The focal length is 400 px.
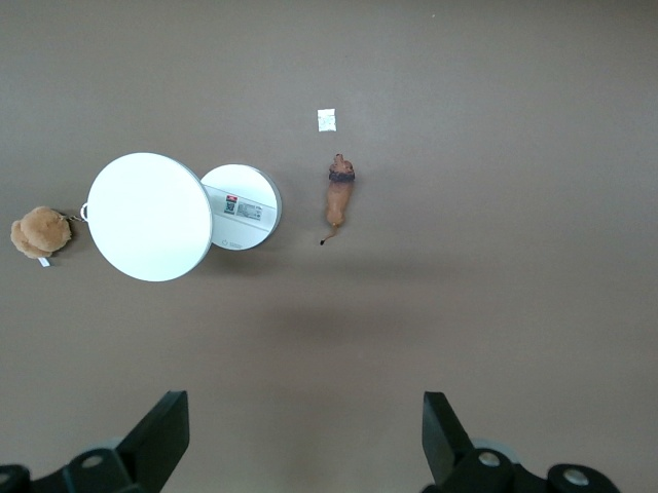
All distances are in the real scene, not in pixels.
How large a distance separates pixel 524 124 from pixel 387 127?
18.9 centimetres

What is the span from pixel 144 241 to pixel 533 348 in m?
0.560

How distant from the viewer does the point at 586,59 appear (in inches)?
20.71

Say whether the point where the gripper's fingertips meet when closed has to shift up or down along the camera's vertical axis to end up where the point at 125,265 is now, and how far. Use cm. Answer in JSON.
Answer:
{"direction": "up", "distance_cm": 4.9}

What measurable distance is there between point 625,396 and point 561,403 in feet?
0.318

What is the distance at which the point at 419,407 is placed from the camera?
63.1 cm

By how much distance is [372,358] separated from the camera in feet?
2.028

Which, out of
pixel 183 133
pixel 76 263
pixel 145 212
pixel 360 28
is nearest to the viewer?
pixel 145 212

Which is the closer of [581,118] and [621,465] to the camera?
[581,118]

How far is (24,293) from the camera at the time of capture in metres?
0.619

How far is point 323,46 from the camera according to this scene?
535 mm

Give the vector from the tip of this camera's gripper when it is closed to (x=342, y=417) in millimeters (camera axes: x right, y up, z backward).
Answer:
(27, -206, -475)

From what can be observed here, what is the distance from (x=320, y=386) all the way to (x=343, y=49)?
1.632ft

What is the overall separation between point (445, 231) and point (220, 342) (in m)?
0.383

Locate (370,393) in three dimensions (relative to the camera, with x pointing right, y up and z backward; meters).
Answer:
(0.061, -0.226, -0.629)

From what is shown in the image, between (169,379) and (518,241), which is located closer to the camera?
(518,241)

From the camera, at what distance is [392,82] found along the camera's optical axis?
54.1cm

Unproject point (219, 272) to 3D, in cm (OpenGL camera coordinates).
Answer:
(-17.0, -3.3, -60.2)

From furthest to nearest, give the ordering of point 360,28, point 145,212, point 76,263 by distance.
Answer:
point 76,263
point 360,28
point 145,212

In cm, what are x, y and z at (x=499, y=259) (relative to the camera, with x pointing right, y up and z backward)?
(24.4, -1.2, -58.2)

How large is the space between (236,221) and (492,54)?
16.30 inches

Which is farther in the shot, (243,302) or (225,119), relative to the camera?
(243,302)

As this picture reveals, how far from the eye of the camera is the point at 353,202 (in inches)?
22.61

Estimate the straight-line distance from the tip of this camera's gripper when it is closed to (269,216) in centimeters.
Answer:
41.7

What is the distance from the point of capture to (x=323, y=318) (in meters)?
0.609

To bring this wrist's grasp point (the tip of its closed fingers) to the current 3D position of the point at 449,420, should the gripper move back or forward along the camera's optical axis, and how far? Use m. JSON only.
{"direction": "back", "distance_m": 0.038}

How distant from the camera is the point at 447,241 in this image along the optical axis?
58.0cm
